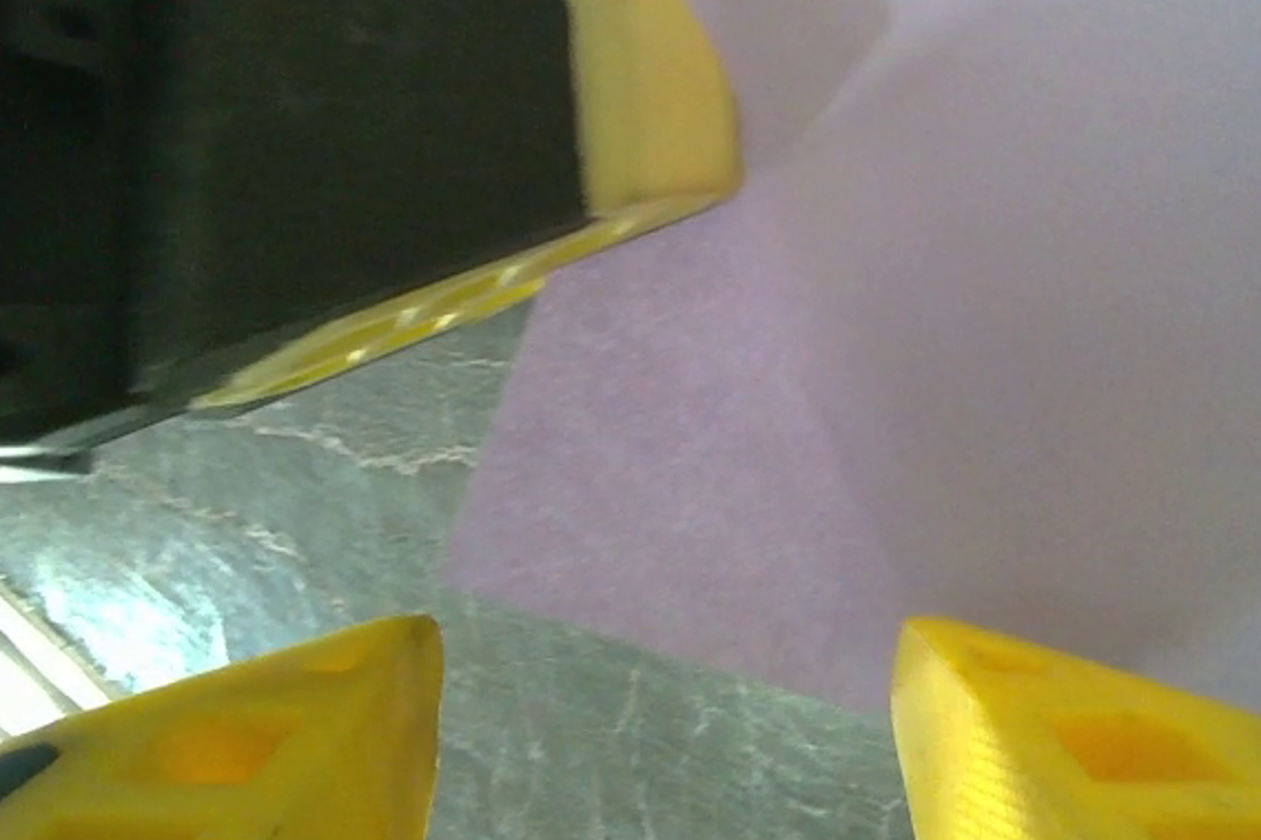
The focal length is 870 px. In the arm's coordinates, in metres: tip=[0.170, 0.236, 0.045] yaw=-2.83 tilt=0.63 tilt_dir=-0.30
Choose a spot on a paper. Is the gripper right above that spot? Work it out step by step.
Paper: at (1009, 353)
Going straight down, the gripper lands at: (781, 571)
Offset right in the image ≈ 0.028 m
Offset up in the image ≈ 0.032 m
Image right, in the arm's axes = (cos(yaw), sin(yaw)) = (cos(-2.83), sin(-2.83)) = (-0.952, -0.307)
Image up, in the arm's axes = (-sin(yaw), cos(yaw)) = (0.307, -0.952)
Move = offset right × image right + offset up × image up = 0.028 × (-0.952, -0.307) + 0.032 × (0.307, -0.952) = (-0.017, -0.039) m
New position = tip + move = (0.170, 0.236) + (-0.017, -0.039) = (0.153, 0.197) m
Length of the move = √((-0.017)² + (-0.039)²) = 0.043 m
Lined up (within 0.02 m)? 0.043 ≥ 0.02, so no
